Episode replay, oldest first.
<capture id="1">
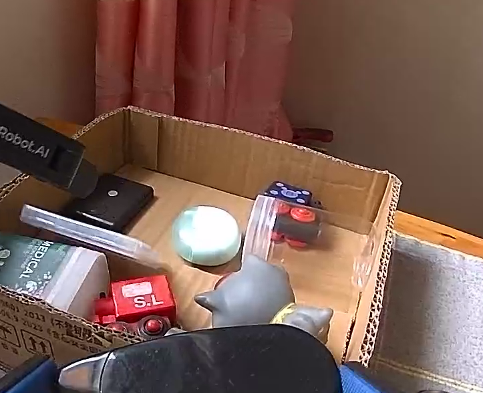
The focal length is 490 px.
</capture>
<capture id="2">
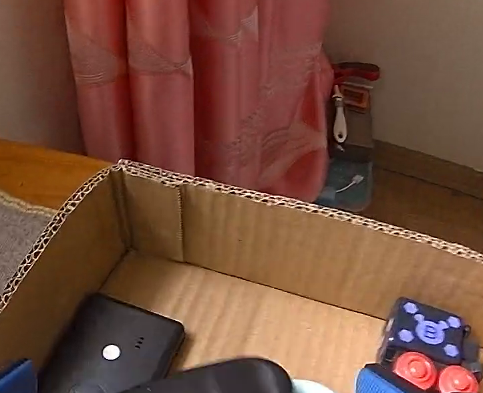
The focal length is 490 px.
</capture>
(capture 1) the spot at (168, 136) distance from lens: 45 centimeters
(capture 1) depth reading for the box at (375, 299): 27 centimeters
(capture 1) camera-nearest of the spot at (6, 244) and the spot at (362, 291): The spot at (6, 244)
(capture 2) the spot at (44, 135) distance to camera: 48 centimeters
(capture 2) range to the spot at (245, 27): 52 centimeters
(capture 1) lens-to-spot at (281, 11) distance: 94 centimeters
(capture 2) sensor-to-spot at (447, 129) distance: 110 centimeters
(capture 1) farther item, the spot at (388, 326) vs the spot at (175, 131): The spot at (175, 131)
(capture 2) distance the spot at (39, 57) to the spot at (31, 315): 33 centimeters
